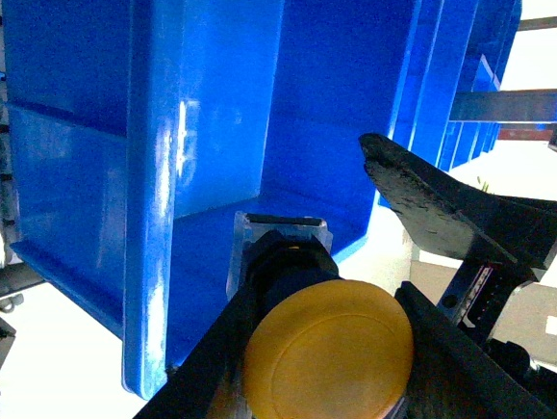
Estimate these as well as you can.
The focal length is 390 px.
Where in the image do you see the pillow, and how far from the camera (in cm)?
No pillow in this image

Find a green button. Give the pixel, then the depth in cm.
No green button in this image

Assess if the spot at 210,11 is at a larger distance from the camera than the spot at 290,199.
No

Find the yellow cap. Give the pixel, then the depth in cm.
328,359, 7.7 cm

